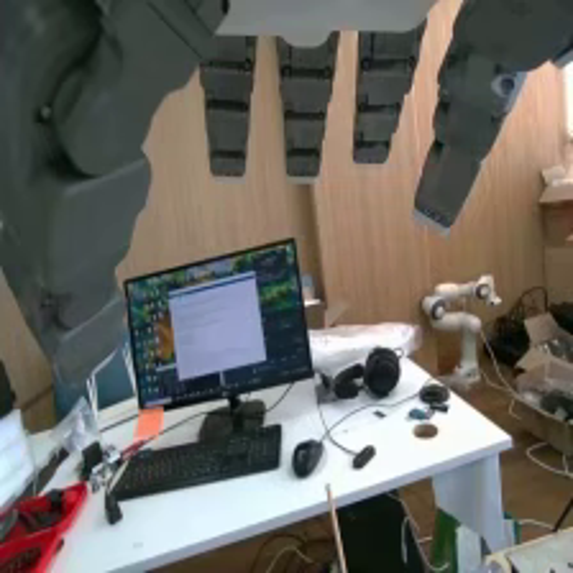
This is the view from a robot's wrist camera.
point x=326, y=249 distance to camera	254.9 cm.
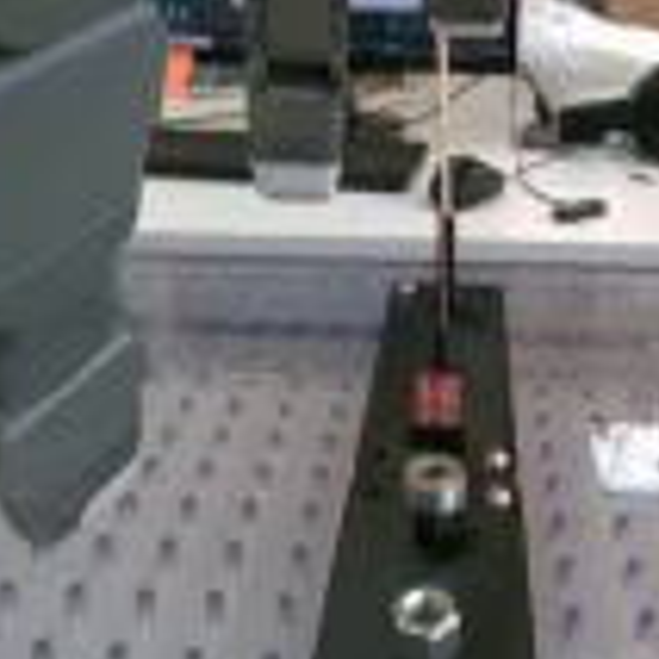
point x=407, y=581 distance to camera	28.4 cm.
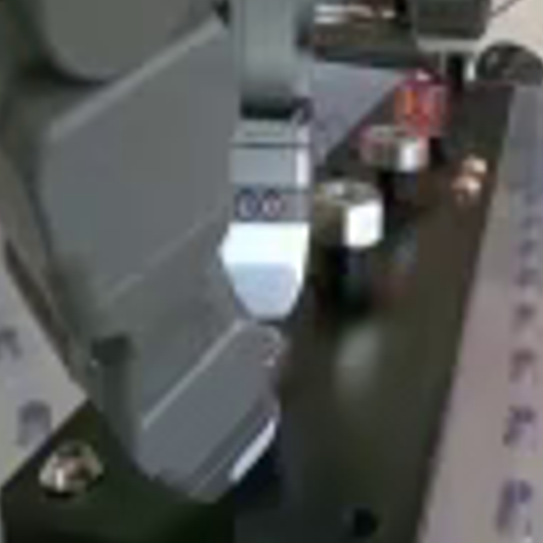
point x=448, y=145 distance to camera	31.9 cm.
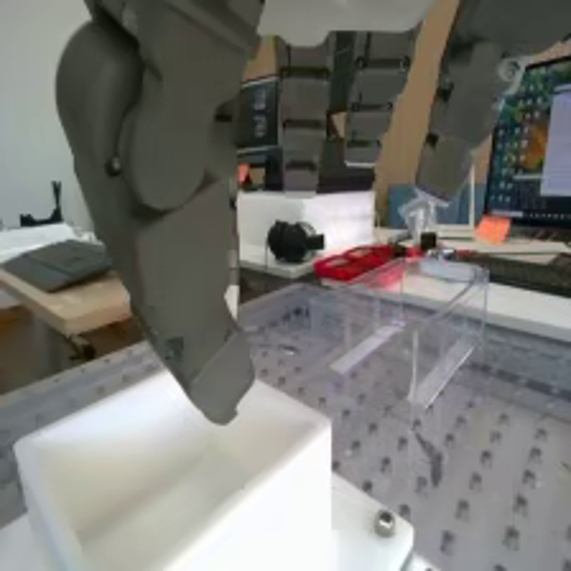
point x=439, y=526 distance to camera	18.5 cm.
